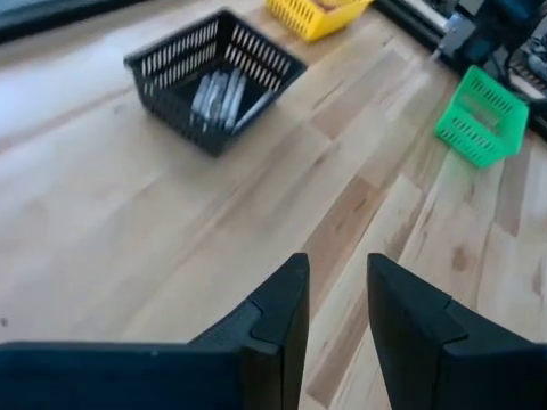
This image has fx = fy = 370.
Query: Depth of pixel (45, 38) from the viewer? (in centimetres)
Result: Approx. 37.1 cm
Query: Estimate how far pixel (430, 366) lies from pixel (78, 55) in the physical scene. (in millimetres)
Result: Approx. 416 mm
